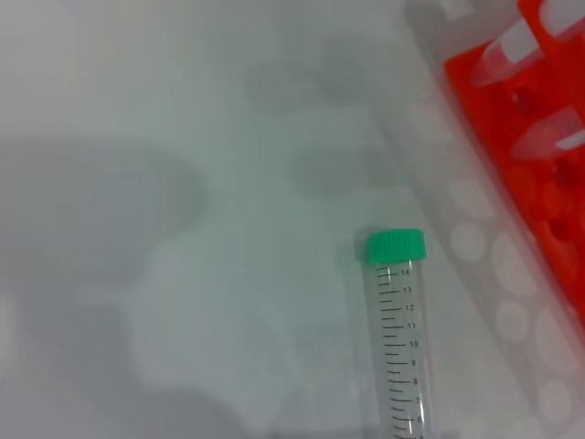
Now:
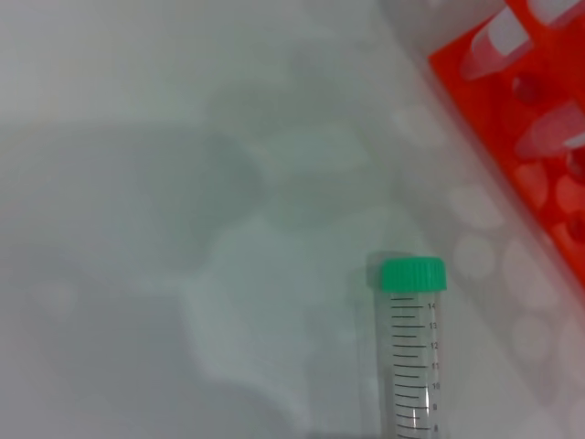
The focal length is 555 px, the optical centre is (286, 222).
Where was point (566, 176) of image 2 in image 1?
[551, 181]
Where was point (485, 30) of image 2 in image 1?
[499, 40]
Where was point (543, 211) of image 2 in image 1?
[530, 209]
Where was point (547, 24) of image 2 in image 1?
[554, 36]
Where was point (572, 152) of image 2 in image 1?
[558, 161]
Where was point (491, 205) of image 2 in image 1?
[485, 199]
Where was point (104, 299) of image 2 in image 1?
[141, 232]
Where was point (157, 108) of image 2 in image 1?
[205, 70]
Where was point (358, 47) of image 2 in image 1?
[383, 46]
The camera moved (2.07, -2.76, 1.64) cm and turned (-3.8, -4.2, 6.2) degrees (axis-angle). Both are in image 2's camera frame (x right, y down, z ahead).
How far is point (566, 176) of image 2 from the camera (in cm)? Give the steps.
Same point in image 1: (551, 181)
Lens distortion: small
Without the rotation = (551, 181) rotated by (3.8, 4.2, -6.2) degrees = (597, 109)
Disparity in y = 109 − 176 = -67 px
Pixels from centre = 109 − 222 = -113 px
Depth = (focal length × move down − pixels from centre × move ahead) ÷ disparity = (555 × (-2.76) − (-113) × 1.64) ÷ (-67) = (-1531.8 − (-185.32)) ÷ (-67) = -1346.48 ÷ (-67) = 20.1 cm
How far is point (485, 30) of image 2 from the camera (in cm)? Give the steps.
Same point in image 1: (499, 40)
Lens distortion: small
Without the rotation = (499, 40) rotated by (3.8, 4.2, -6.2) degrees = (529, -34)
Disparity in y = -34 − 30 = -64 px
Pixels from centre = -34 − 222 = -256 px
Depth = (focal length × move down − pixels from centre × move ahead) ÷ disparity = (555 × (-2.76) − (-256) × 1.64) ÷ (-64) = (-1531.8 − (-419.84)) ÷ (-64) = -1111.96 ÷ (-64) = 17.4 cm
